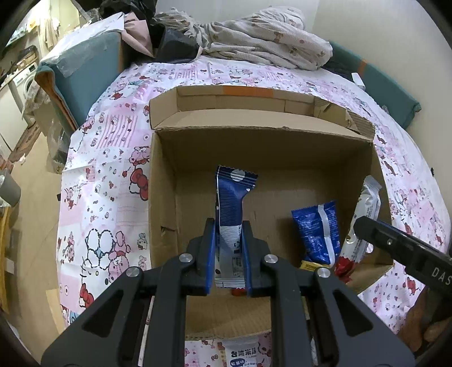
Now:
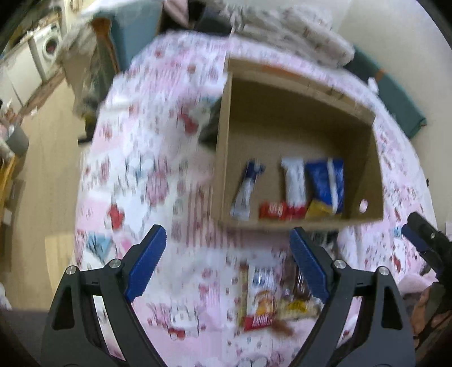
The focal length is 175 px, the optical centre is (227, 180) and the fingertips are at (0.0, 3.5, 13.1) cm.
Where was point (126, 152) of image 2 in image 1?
[84, 226]
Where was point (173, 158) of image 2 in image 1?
[131, 231]
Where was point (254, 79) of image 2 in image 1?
[196, 124]
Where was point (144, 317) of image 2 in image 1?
out of view
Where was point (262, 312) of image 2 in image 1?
out of view
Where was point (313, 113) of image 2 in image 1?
[289, 148]
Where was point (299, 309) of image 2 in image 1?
out of view
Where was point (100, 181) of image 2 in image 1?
[68, 257]
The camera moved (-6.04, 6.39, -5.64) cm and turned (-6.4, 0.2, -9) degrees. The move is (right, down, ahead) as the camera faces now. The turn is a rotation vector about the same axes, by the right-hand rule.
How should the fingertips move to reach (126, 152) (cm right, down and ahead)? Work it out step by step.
Same point in image 1: (84, 226)
Lens distortion: too large to triangulate
Estimated depth ≈ 26.7 cm
Right of the camera ≈ -17.7 cm
Down from the camera ≈ -4.9 cm
From the fingertips = (right, down, depth) - fingertips = (-17.7, -4.9, 26.7) - (0.0, 3.5, 13.1) = (-17.7, -8.4, 13.6) cm
Would closing now pinch that exact spot? no
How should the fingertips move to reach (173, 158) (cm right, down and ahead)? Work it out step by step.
Same point in image 1: (131, 231)
Lens distortion: too large to triangulate
Estimated depth ≈ 28.2 cm
Right of the camera ≈ -8.9 cm
Down from the camera ≈ -3.7 cm
From the fingertips = (right, down, depth) - fingertips = (-8.9, -3.7, 28.2) - (0.0, 3.5, 13.1) = (-8.9, -7.2, 15.1) cm
Would closing now pinch that exact spot? no
